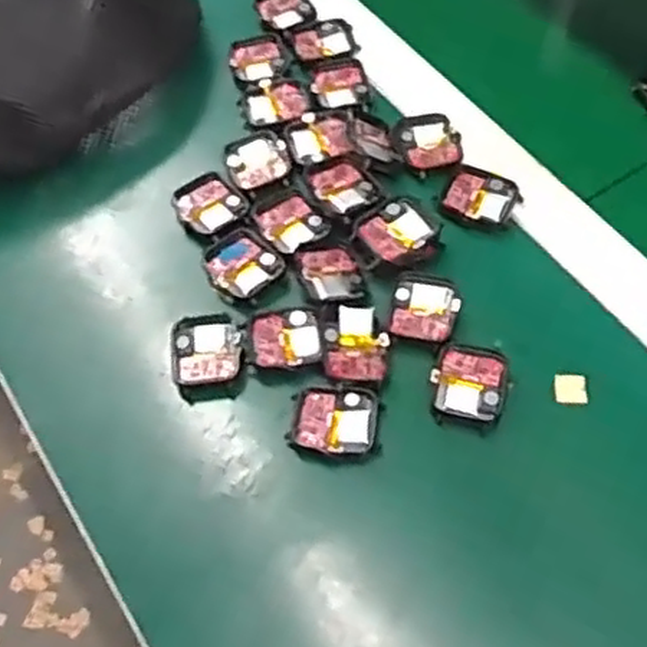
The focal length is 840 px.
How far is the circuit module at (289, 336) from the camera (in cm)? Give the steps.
Endpoints: (247, 339), (321, 339)
Physical size ≈ 4.0 cm
Size in pixels = 321 - 247 = 74 px
Depth = focal length × physical size / size in pixels = 840 × 4.0 / 74 = 45.4 cm
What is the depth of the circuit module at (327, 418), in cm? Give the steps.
Endpoints: (286, 434), (378, 434)
Physical size ≈ 4.8 cm
Size in pixels = 378 - 286 = 92 px
Depth = focal length × physical size / size in pixels = 840 × 4.8 / 92 = 43.8 cm
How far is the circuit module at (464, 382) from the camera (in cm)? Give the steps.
Endpoints: (469, 346), (469, 425)
Physical size ≈ 4.1 cm
Size in pixels = 425 - 346 = 79 px
Depth = focal length × physical size / size in pixels = 840 × 4.1 / 79 = 43.6 cm
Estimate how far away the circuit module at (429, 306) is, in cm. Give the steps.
Endpoints: (390, 303), (458, 317)
Physical size ≈ 3.8 cm
Size in pixels = √((458 - 390)² + (317 - 303)²) = 69 px
Depth = focal length × physical size / size in pixels = 840 × 3.8 / 69 = 46.3 cm
